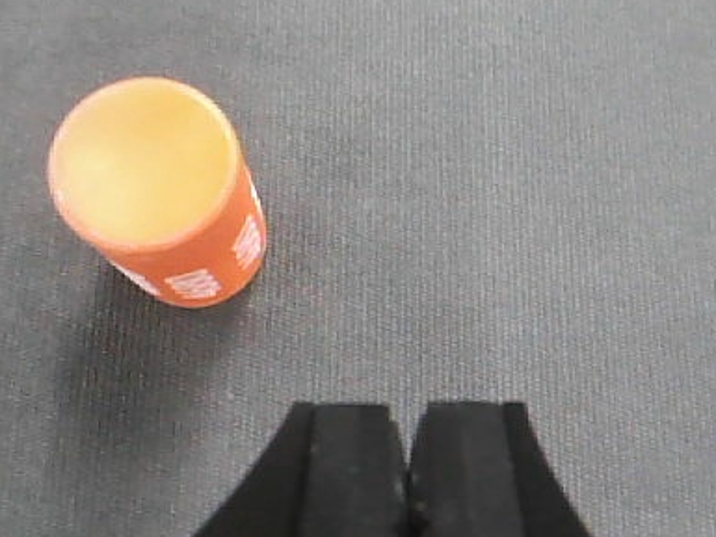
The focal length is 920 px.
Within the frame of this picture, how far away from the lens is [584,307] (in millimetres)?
290

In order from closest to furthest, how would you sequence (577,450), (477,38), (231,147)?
(231,147)
(577,450)
(477,38)

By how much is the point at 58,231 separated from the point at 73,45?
66 mm

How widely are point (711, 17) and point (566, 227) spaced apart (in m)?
0.09

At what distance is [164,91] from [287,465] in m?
0.15

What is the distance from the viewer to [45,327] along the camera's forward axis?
0.30 meters

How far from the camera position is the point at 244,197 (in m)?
0.25

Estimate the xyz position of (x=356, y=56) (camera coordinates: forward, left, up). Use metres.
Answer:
(0.310, 0.001, 0.072)

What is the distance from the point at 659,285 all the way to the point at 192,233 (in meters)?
0.15

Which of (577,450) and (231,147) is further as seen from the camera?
(577,450)

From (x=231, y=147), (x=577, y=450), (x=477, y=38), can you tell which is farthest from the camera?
(x=477, y=38)

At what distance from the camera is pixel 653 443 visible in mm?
281

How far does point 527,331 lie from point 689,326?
51 mm

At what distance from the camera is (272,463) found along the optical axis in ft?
0.34

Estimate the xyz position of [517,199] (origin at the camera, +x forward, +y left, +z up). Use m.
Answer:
(0.298, -0.052, 0.022)

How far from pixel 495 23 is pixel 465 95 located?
29 mm

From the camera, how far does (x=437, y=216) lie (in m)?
0.30

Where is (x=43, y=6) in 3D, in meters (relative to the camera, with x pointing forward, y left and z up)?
(0.321, 0.109, 0.091)

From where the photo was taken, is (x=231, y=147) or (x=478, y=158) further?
(x=478, y=158)

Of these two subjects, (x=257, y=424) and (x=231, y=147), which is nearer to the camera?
(x=231, y=147)

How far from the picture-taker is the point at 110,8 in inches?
12.54

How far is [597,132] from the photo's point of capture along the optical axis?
11.93 inches

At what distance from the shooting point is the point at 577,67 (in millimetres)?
309
